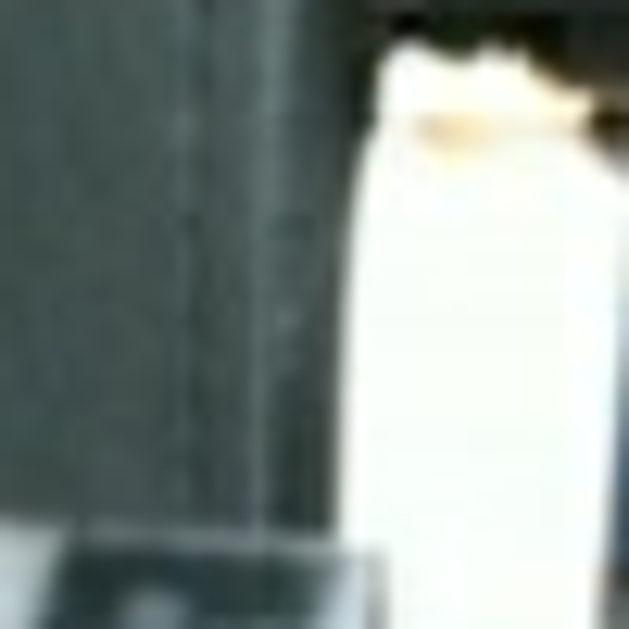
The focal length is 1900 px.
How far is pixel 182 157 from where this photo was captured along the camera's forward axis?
0.080 meters

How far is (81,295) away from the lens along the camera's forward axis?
0.089m

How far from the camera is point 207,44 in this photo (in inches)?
3.03

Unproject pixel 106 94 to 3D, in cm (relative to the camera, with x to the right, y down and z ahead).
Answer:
(-0.9, -1.0, 8.4)

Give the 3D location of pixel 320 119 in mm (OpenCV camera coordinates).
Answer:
(0, -8, 74)

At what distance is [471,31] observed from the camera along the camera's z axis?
3.01 inches

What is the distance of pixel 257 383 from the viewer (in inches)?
3.07

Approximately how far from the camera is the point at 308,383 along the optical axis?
0.253ft

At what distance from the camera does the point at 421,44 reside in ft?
0.252

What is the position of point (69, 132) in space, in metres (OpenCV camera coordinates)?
(-0.011, -0.008, 0.087)

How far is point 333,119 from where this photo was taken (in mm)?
74

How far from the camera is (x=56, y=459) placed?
0.308ft
